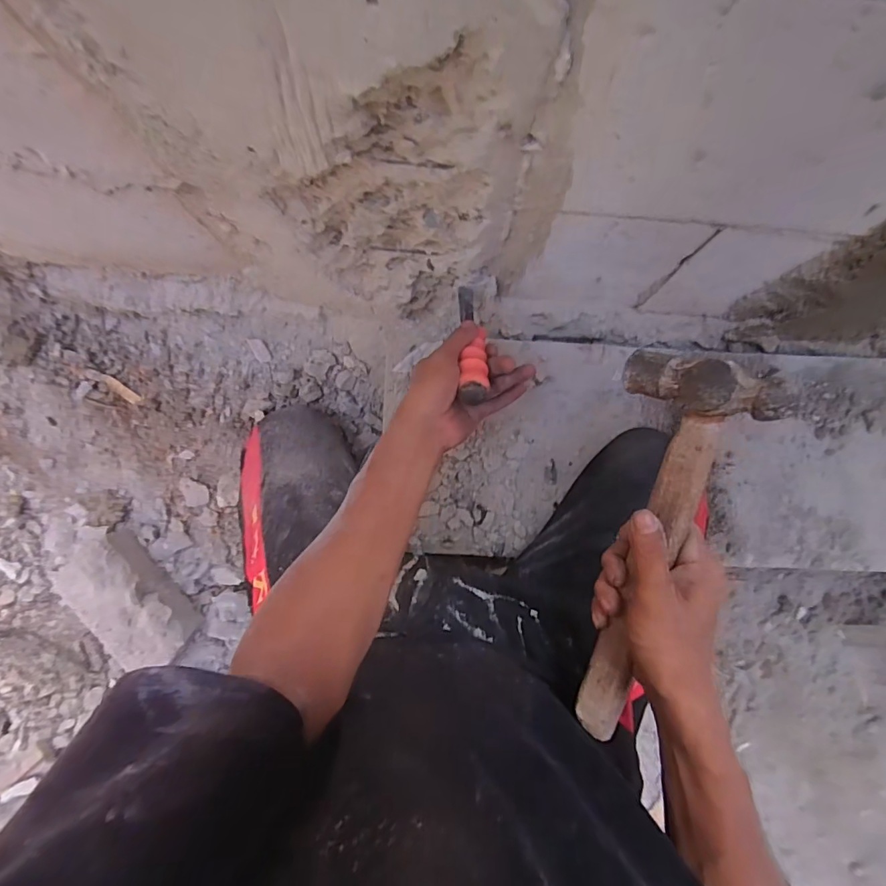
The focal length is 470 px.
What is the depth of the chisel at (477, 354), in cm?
50.5
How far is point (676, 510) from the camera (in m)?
0.327
